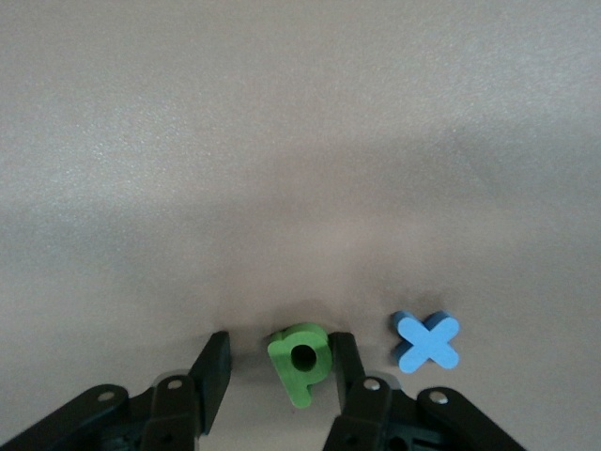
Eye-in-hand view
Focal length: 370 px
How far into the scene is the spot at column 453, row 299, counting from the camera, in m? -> Its depth is about 0.148 m.
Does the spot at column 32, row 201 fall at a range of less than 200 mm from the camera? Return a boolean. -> true
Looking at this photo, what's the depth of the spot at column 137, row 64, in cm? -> The spot at column 137, row 64 sits about 13.6 cm away.
